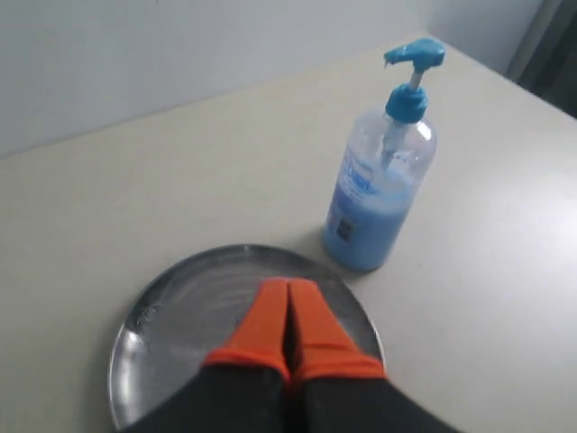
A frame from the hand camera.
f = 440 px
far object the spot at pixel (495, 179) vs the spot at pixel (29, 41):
spot at pixel (495, 179)
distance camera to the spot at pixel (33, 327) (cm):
43.6
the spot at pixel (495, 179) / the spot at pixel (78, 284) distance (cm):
58.3
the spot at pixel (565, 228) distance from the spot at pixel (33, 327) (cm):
65.9
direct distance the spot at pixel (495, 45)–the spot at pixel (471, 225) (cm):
84.0
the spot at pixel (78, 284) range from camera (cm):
47.3
